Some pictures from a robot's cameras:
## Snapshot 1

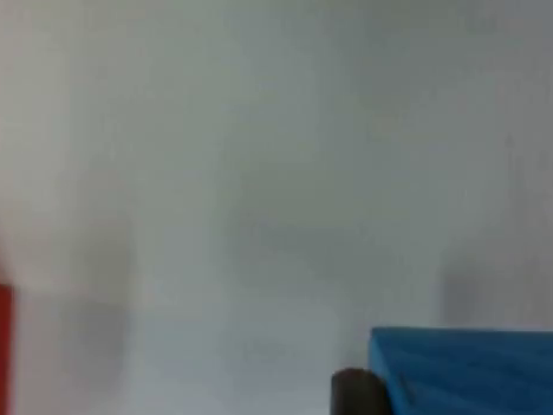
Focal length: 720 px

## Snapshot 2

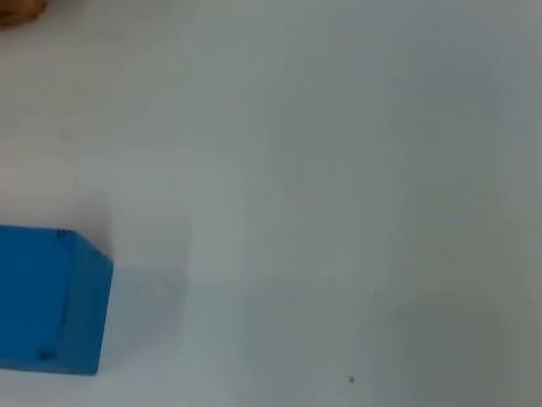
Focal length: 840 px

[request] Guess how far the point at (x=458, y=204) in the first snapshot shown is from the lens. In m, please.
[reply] 0.154 metres
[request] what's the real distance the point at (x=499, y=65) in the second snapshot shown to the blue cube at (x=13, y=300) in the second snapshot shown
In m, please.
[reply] 0.225 metres
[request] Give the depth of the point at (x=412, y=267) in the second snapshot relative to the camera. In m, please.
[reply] 0.350 metres
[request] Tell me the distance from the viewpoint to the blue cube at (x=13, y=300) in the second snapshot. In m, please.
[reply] 0.312 metres
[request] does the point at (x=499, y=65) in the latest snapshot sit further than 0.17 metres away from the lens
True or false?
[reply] true
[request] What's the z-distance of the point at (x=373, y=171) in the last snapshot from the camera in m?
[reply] 0.365 metres
